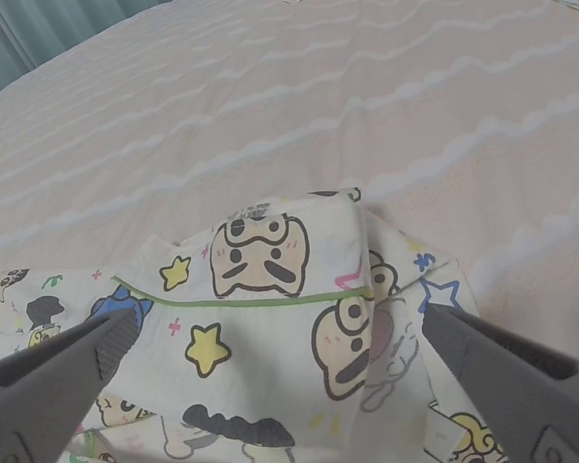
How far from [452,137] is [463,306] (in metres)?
0.116

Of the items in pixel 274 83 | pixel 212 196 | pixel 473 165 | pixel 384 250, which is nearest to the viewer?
pixel 384 250

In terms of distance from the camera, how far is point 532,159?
163 millimetres

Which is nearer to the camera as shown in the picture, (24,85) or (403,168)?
(403,168)

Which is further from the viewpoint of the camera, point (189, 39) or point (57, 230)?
point (189, 39)

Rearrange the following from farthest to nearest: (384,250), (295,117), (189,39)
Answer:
(189,39), (295,117), (384,250)

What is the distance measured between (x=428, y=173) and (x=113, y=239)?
9.23 inches

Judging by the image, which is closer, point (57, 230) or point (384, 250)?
point (384, 250)

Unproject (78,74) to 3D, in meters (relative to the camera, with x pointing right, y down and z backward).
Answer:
(-0.537, -0.374, -0.594)

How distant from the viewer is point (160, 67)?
419mm

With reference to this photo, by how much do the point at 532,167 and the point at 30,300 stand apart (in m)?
0.362

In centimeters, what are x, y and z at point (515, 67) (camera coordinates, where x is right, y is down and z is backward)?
(20.4, -13.2, -20.6)

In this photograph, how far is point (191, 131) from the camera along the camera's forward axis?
276 mm

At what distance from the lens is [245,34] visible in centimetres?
39.6

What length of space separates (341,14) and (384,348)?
0.416m

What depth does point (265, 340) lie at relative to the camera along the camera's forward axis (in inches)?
4.77

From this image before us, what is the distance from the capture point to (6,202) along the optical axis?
1.026 ft

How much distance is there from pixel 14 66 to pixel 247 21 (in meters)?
1.692

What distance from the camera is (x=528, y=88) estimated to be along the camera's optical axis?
191 mm

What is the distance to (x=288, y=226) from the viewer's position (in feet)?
0.433

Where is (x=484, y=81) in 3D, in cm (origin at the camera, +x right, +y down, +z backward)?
(16.5, -11.6, -20.8)

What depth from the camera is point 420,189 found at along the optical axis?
6.88 inches
